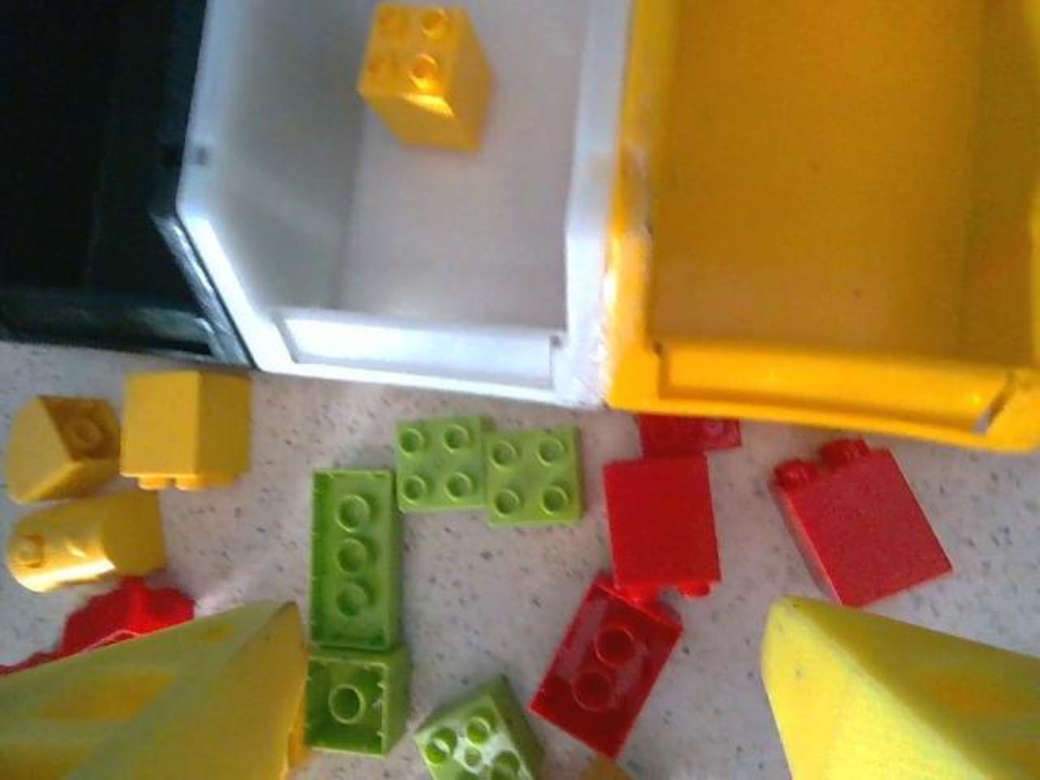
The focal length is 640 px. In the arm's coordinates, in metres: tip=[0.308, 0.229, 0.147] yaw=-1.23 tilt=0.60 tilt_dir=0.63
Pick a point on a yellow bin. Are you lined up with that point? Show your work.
Yellow bin: pixel (813, 181)
Going straight down, the gripper lands at: (605, 536)
Offset right in the picture ≈ 0.074 m
Offset up in the picture ≈ 0.119 m
Picture right, in the arm's axes = (cos(yaw), sin(yaw)) = (cos(-1.23), sin(-1.23)) = (0.334, -0.942)
Picture up, in the arm's axes = (-sin(yaw), cos(yaw)) = (0.942, 0.334)
Move = offset right × picture right + offset up × picture up = 0.074 × (0.334, -0.942) + 0.119 × (0.942, 0.334) = (0.137, -0.030) m
New position = tip + move = (0.308, 0.229) + (0.137, -0.030) = (0.445, 0.199) m
Length of the move = √(0.137² + (-0.030)²) = 0.140 m
Lined up (within 0.02 m)? 0.140 ≥ 0.02, so no
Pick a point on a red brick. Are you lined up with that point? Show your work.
Red brick: pixel (605, 663)
Going straight down, the gripper lands at: (605, 536)
Offset right in the picture ≈ 0.000 m
Offset up in the picture ≈ -0.038 m
Picture right, in the arm's axes = (cos(yaw), sin(yaw)) = (cos(-1.23), sin(-1.23)) = (0.334, -0.942)
Picture up, in the arm's axes = (-sin(yaw), cos(yaw)) = (0.942, 0.334)
Move = offset right × picture right + offset up × picture up = 0.000 × (0.334, -0.942) + (-0.038) × (0.942, 0.334) = (-0.036, -0.013) m
New position = tip + move = (0.308, 0.229) + (-0.036, -0.013) = (0.272, 0.216) m
Length of the move = √((-0.036)² + (-0.013)²) = 0.038 m
Lined up (within 0.02 m)? 0.038 ≥ 0.02, so no
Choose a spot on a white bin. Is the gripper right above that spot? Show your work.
White bin: pixel (457, 244)
Going straight down, the gripper lands at: (605, 536)
Offset right in the picture ≈ -0.052 m
Offset up in the picture ≈ 0.109 m
Picture right, in the arm's axes = (cos(yaw), sin(yaw)) = (cos(-1.23), sin(-1.23)) = (0.334, -0.942)
Picture up, in the arm's axes = (-sin(yaw), cos(yaw)) = (0.942, 0.334)
Move = offset right × picture right + offset up × picture up = -0.052 × (0.334, -0.942) + 0.109 × (0.942, 0.334) = (0.085, 0.085) m
New position = tip + move = (0.308, 0.229) + (0.085, 0.085) = (0.393, 0.314) m
Length of the move = √(0.085² + 0.085²) = 0.120 m
Lined up (within 0.02 m)? 0.120 ≥ 0.02, so no
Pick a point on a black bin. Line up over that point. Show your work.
Black bin: pixel (82, 163)
Going straight down, the gripper lands at: (605, 536)
Offset right in the picture ≈ -0.217 m
Offset up in the picture ≈ 0.155 m
Picture right, in the arm's axes = (cos(yaw), sin(yaw)) = (cos(-1.23), sin(-1.23)) = (0.334, -0.942)
Picture up, in the arm's axes = (-sin(yaw), cos(yaw)) = (0.942, 0.334)
Move = offset right × picture right + offset up × picture up = -0.217 × (0.334, -0.942) + 0.155 × (0.942, 0.334) = (0.074, 0.256) m
New position = tip + move = (0.308, 0.229) + (0.074, 0.256) = (0.382, 0.485) m
Length of the move = √(0.074² + 0.256²) = 0.266 m
Lined up already (within 0.02 m)? 0.266 ≥ 0.02, so no
